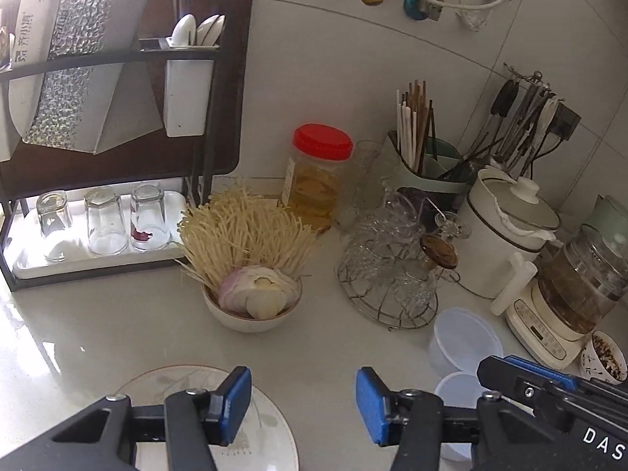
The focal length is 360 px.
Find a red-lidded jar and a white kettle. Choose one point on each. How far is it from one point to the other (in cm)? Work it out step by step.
Red-lidded jar: at (322, 148), depth ≈ 49.8 cm
White kettle: at (506, 214), depth ≈ 50.1 cm
Offset across the image ≈ 30.3 cm
Depth offset = 50.1 - 49.8 = 0.3 cm
Total distance = sqrt(offset across the image^2 + depth offset^2) = sqrt(30.3^2 + 0.3^2) = 30.3 cm
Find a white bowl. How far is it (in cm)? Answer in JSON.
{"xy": [241, 324], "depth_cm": 38.2}
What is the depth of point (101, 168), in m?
0.408
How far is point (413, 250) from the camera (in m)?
0.433
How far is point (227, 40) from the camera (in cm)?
28.9
